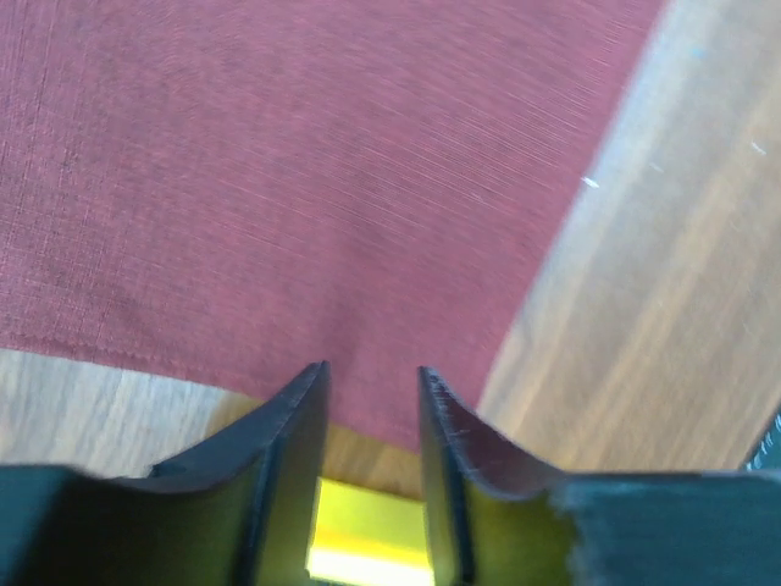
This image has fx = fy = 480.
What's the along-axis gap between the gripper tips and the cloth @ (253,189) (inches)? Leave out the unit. 3.1
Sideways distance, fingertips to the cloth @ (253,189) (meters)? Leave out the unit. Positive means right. -0.049
